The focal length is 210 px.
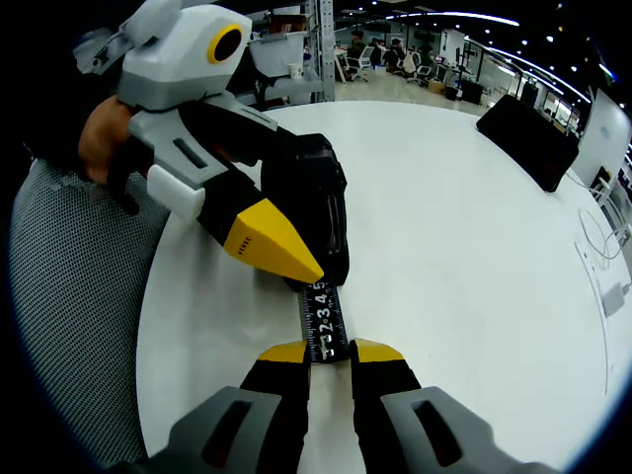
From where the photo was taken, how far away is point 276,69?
2.523ft

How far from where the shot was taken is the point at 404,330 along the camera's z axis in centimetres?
12.4

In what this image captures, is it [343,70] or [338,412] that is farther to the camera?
[343,70]

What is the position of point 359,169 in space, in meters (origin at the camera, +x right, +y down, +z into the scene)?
(0.041, -0.083, 0.225)

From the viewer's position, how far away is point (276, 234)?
9.2 cm

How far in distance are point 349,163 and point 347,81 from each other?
413.7cm

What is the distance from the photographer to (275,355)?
3.29 inches

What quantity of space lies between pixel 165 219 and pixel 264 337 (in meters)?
0.213

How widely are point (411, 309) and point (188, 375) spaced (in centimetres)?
17.0

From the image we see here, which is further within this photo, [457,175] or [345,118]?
[345,118]

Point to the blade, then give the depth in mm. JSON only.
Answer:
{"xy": [323, 311], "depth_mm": 121}

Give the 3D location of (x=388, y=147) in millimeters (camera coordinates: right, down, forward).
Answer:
(88, -129, 255)

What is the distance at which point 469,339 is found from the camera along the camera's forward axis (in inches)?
4.42

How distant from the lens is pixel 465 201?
7.49 inches

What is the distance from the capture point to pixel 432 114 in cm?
35.4

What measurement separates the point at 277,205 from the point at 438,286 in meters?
0.127

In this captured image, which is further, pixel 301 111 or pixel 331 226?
pixel 301 111

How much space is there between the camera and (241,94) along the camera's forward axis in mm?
737
